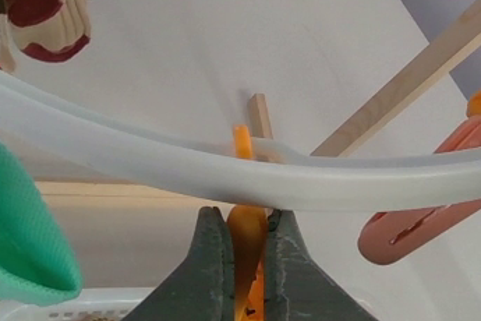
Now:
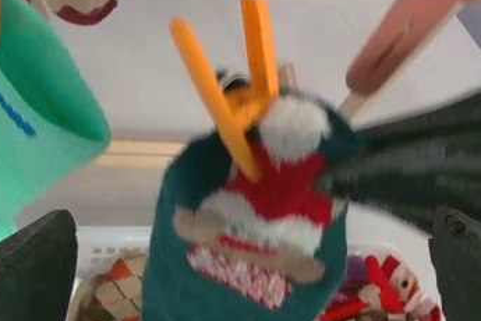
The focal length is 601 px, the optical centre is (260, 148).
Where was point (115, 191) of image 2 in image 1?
[74, 237]
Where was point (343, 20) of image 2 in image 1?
[318, 49]
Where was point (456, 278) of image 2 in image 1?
on the gripper
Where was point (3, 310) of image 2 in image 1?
on the gripper
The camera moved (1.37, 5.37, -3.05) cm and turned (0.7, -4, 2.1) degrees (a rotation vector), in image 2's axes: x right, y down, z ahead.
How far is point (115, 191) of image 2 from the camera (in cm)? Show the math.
Same point in image 1: (74, 237)
Lens distortion: small
Without the rotation = (74, 237) rotated by (-0.7, 4, -2.1) degrees = (122, 249)
Parallax in y = 249 − 191 = 58 px
Pixels from centre = 249 − 148 = 101 px
Depth = (focal length × move down − pixels from centre × move ahead) ÷ parallax = (601 × 5.37 − 101 × (-3.05)) ÷ 58 = (3227.37 − (-308.05)) ÷ 58 = 3535.42 ÷ 58 = 61.0 cm
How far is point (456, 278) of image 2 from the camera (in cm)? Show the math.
Same point in image 1: it moves with the camera, so can't triangulate
Depth ≈ 12.4 cm
